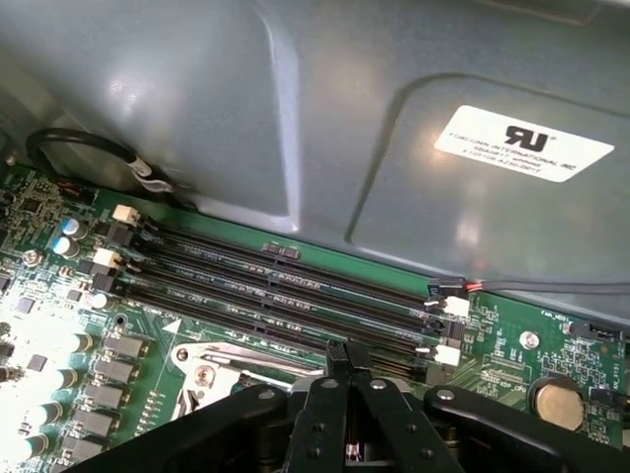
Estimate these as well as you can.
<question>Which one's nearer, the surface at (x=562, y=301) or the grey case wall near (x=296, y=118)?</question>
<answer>grey case wall near (x=296, y=118)</answer>
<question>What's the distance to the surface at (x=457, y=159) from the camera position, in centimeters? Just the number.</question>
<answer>9.2</answer>
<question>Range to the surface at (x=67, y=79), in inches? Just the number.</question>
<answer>4.5</answer>
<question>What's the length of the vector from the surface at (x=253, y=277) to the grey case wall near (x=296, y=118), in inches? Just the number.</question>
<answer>3.9</answer>
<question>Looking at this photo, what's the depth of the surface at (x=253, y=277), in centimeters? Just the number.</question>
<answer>17.9</answer>
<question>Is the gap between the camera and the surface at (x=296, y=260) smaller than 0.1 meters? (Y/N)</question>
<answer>N</answer>
